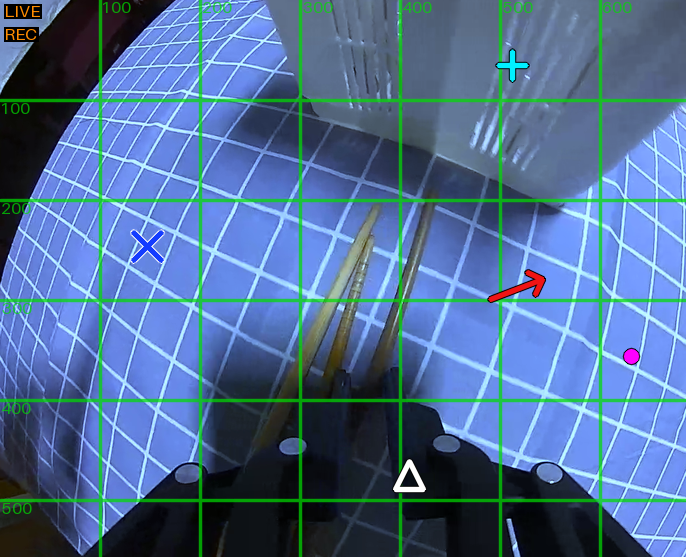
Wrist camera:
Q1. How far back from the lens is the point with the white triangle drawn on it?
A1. ~6.8 cm

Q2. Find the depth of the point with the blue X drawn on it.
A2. ~15.6 cm

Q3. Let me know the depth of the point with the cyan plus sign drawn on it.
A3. ~7.2 cm

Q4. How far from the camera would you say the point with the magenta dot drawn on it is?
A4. ~11.1 cm

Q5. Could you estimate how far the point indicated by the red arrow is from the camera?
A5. ~12.4 cm

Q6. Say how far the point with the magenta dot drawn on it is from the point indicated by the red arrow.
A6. ~6.3 cm

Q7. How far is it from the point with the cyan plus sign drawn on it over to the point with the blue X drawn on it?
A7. ~17.7 cm

